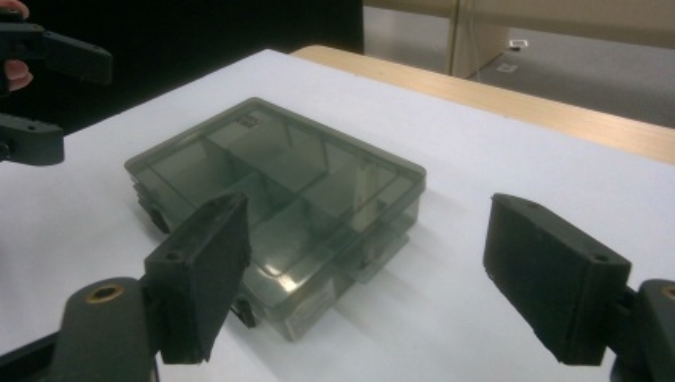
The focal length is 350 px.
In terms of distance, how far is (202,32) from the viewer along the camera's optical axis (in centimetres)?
77.2

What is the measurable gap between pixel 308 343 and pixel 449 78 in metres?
0.398

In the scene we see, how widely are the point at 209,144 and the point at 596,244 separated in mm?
288

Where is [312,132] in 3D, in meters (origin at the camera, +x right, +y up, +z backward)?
(-0.020, 0.049, -0.291)

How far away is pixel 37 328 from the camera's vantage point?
0.731ft

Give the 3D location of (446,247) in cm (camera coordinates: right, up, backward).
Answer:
(7.5, -3.9, -23.8)

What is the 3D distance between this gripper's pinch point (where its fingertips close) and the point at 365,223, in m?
0.096

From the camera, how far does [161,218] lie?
0.859ft

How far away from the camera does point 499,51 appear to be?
199.6 cm

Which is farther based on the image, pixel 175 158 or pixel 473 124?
pixel 473 124

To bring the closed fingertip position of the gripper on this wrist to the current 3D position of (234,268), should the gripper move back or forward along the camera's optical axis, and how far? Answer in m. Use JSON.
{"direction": "back", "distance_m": 0.024}

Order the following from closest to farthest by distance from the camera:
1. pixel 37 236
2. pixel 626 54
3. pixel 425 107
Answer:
pixel 37 236
pixel 425 107
pixel 626 54

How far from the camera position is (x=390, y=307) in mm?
209

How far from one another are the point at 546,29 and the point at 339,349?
1634mm

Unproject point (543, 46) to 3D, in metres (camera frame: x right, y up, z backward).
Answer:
(1.234, 0.860, -2.051)

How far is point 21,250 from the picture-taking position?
0.277 metres

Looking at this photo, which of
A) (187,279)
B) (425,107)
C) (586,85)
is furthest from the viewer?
(586,85)

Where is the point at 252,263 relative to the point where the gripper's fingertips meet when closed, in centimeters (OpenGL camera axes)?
(-5.6, -3.4, -8.0)

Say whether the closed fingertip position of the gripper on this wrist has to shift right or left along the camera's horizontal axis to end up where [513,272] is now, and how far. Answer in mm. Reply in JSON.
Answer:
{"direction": "right", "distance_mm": 36}

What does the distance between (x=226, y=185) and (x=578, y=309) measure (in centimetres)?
26.7

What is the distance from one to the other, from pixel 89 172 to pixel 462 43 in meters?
1.720

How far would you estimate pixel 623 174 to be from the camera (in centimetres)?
27.1

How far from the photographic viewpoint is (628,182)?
265 millimetres

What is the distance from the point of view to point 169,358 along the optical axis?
2.74 inches

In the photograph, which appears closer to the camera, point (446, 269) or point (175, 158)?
point (446, 269)

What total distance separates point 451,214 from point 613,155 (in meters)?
0.157

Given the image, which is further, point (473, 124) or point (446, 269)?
point (473, 124)
